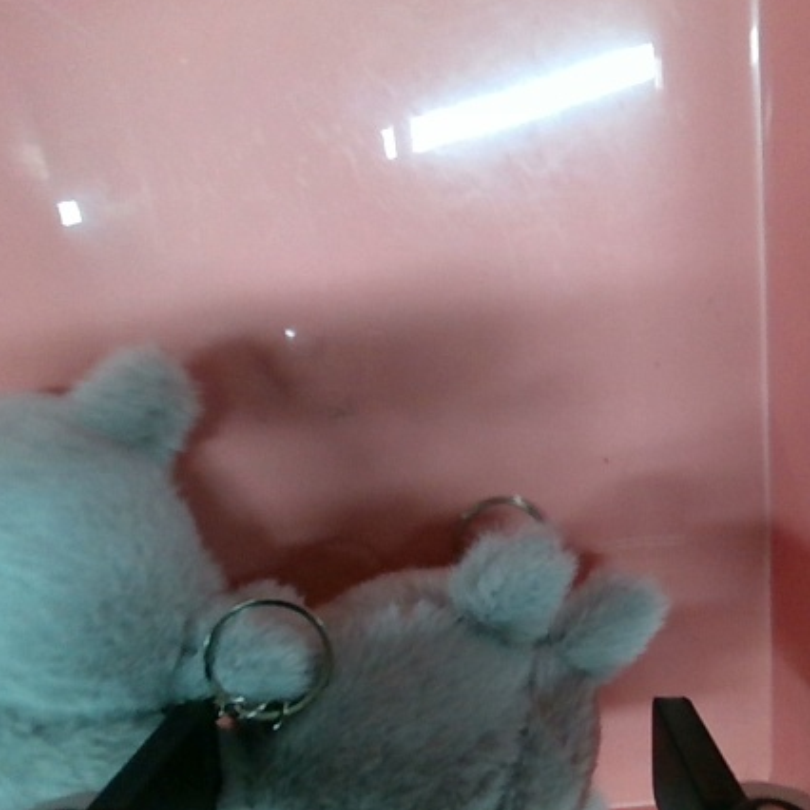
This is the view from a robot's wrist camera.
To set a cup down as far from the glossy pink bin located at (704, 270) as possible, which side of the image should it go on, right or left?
Left
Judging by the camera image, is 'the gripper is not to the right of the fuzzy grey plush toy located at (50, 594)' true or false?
False
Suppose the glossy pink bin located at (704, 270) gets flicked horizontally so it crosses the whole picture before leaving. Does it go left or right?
Left
